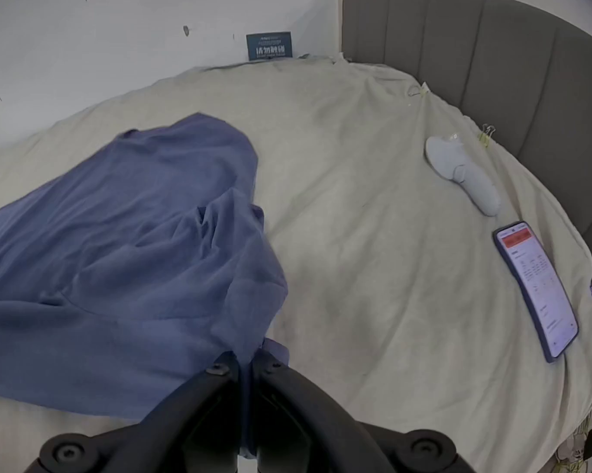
**What's the difference between how far the spot at pixel (368, 86) is and how far the spot at pixel (377, 161) is from the camera? Roughly is fine. Answer in a sentence.**
The depth gap between the spot at pixel (377, 161) and the farther spot at pixel (368, 86) is 0.18 meters.

**camera to the spot at pixel (427, 110) distance pls
Roughly is fine. Use a full sentence.**
The distance between the camera and the spot at pixel (427, 110) comes out to 0.39 meters.

**What's the depth of the spot at pixel (88, 199) in this frame? Roughly is fine. Answer in a sentence.**
From the viewpoint of this photo, the spot at pixel (88, 199) is 0.23 meters away.

**Could you estimate how far the spot at pixel (437, 199) is from the camera? Roughly is fine. Answer in a sentence.**
The camera is separated from the spot at pixel (437, 199) by 0.26 meters.

**The spot at pixel (77, 108) is how far from the camera? Roughly is fine. Tell me briefly.**
The depth of the spot at pixel (77, 108) is 0.66 meters.

**dist the spot at pixel (368, 86) to the spot at pixel (377, 161)? Roughly is fine. Answer in a sentence.**
The spot at pixel (368, 86) and the spot at pixel (377, 161) sit about 0.30 meters from each other.

**i need the depth for the spot at pixel (193, 50)
Roughly is fine. Tell me briefly.**
The spot at pixel (193, 50) sits 0.72 meters from the camera.

